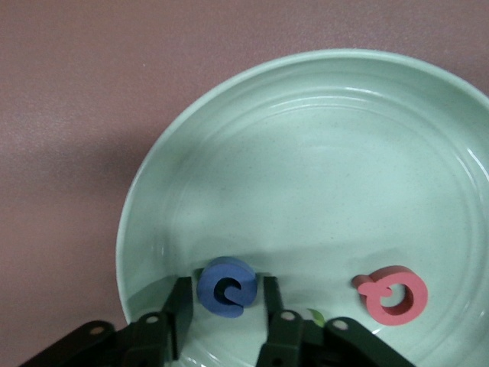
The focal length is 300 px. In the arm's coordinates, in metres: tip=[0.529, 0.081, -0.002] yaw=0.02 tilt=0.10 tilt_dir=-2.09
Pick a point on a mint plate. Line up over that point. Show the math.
Mint plate: at (321, 92)
Where the gripper would land: (226, 292)
Error right in the picture ≈ 0.047 m
Error up in the picture ≈ 0.105 m
Picture right, in the arm's axes = (cos(yaw), sin(yaw)) = (cos(0.02), sin(0.02)) = (1.000, 0.020)
Picture up, in the arm's axes = (-sin(yaw), cos(yaw)) = (-0.020, 1.000)
Move = error right · picture right + error up · picture up = 0.047 · (1.000, 0.020) + 0.105 · (-0.020, 1.000) = (0.045, 0.106) m
Target = tip + move = (0.529, 0.081) + (0.045, 0.106) = (0.574, 0.187) m
Distance to move = √(0.045² + 0.106²) = 0.115 m
Already lined up (within 0.02 m)? 0.115 ≥ 0.02, so no
